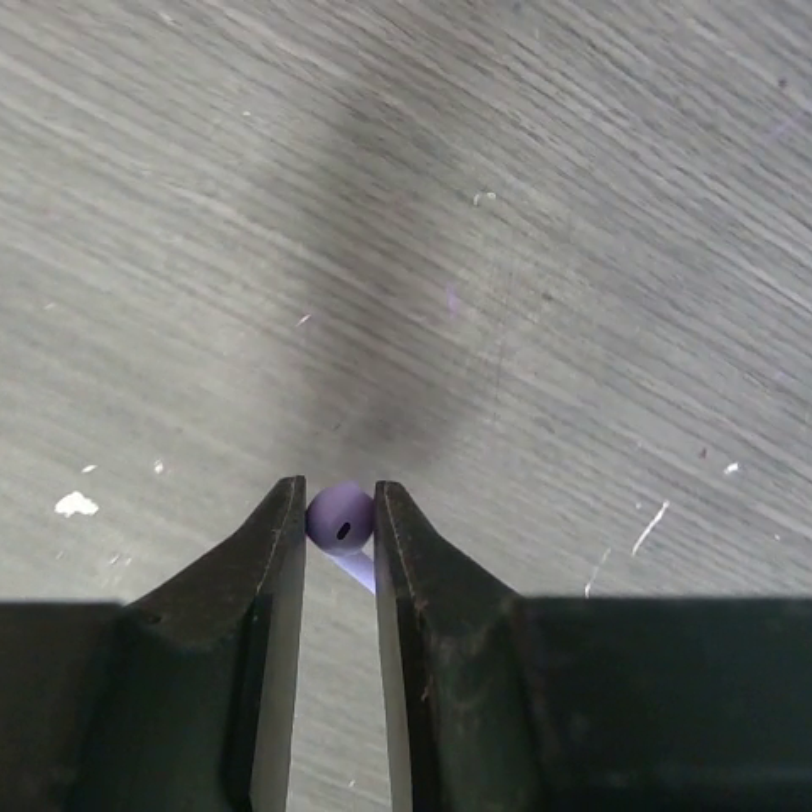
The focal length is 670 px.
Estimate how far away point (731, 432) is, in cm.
16.2
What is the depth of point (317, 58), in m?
0.13
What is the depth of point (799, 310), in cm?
14.8
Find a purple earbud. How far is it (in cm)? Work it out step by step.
Position in the image: (342, 511)
Edges: (340, 484), (340, 555)
Size in pixels = 555 - 484 = 71 px
Physical size: about 1.6 cm
Depth = focal length * physical size / size in pixels = 670 * 1.6 / 71 = 15.1 cm
